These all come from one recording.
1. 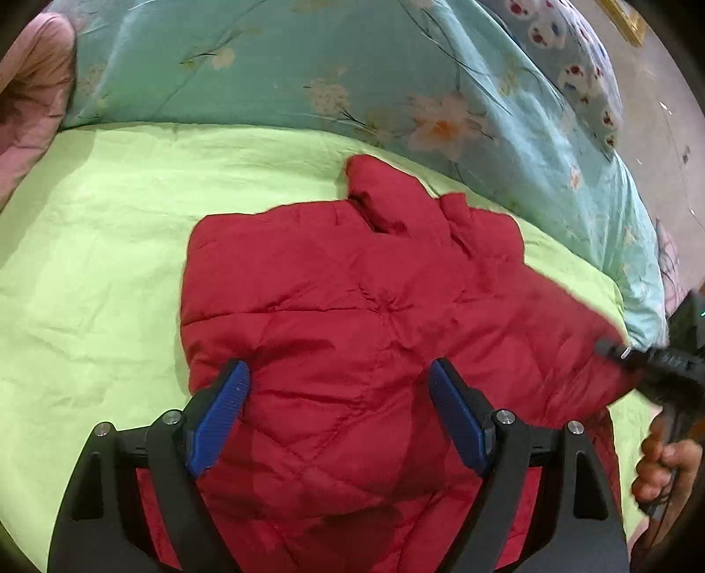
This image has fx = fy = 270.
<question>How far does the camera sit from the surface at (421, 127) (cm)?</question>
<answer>29.0</answer>
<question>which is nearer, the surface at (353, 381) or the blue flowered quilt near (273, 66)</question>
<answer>surface at (353, 381)</answer>
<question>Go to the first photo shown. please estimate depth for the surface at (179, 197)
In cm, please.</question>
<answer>22.4</answer>
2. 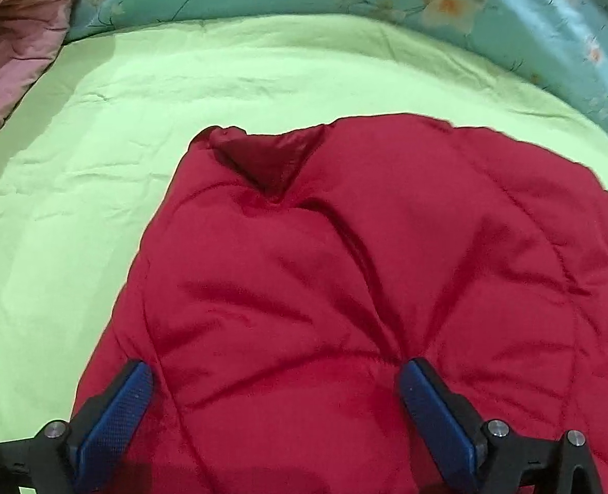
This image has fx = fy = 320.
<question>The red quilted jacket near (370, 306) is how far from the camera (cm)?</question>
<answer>11.1</answer>
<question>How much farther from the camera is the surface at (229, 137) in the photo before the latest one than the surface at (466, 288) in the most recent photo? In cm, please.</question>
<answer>15.3</answer>
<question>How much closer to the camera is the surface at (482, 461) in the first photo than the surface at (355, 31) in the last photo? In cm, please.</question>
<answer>28.5</answer>
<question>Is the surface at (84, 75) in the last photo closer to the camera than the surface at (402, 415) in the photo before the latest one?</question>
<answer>no</answer>
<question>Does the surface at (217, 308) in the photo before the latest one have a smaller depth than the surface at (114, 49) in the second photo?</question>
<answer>yes</answer>
